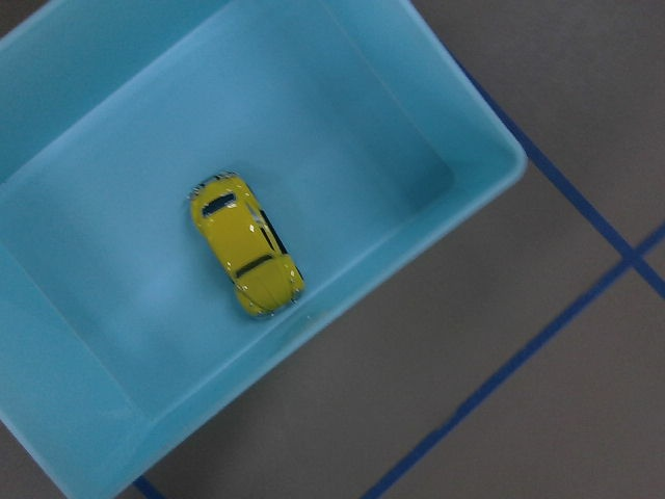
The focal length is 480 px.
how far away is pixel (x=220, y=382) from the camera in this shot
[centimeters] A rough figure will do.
The camera is 34cm from pixel (x=220, y=382).
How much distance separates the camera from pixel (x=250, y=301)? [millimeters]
I'd say 335mm.
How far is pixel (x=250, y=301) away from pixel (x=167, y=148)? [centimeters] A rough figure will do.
Somewhere around 13cm.
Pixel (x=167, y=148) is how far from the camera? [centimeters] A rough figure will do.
It's 35cm away.
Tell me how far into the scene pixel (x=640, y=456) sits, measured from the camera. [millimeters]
362mm or so.
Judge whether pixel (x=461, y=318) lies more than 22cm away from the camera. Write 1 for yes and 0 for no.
1
